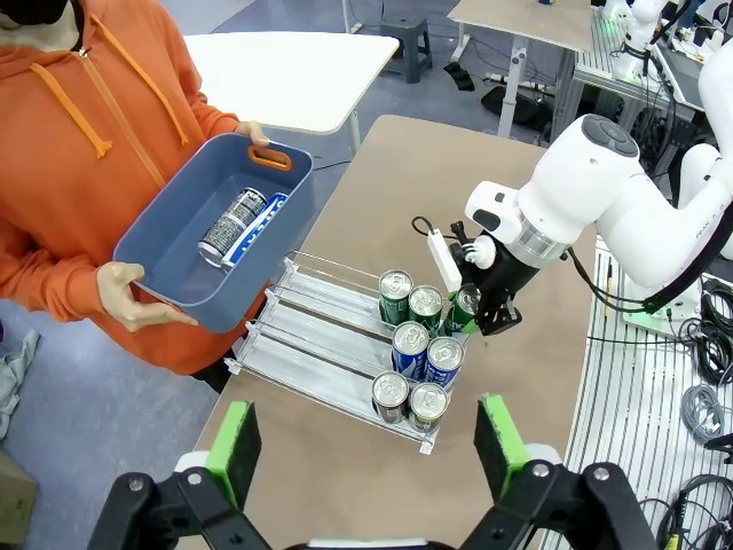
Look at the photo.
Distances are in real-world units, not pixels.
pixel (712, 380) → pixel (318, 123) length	1.232 meters
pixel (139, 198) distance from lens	0.543 meters
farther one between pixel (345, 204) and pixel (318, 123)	pixel (318, 123)
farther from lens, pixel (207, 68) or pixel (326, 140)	pixel (326, 140)
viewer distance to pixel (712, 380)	0.718 meters
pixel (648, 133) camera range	1.794 meters
